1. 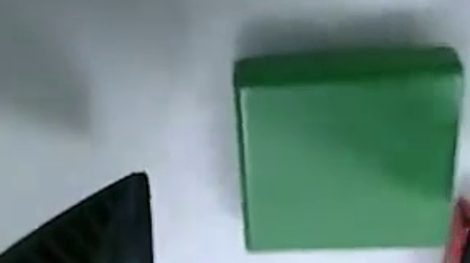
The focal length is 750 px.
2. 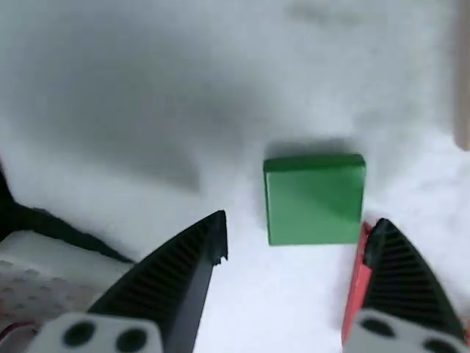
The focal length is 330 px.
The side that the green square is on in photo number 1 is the right.
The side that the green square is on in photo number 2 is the right.
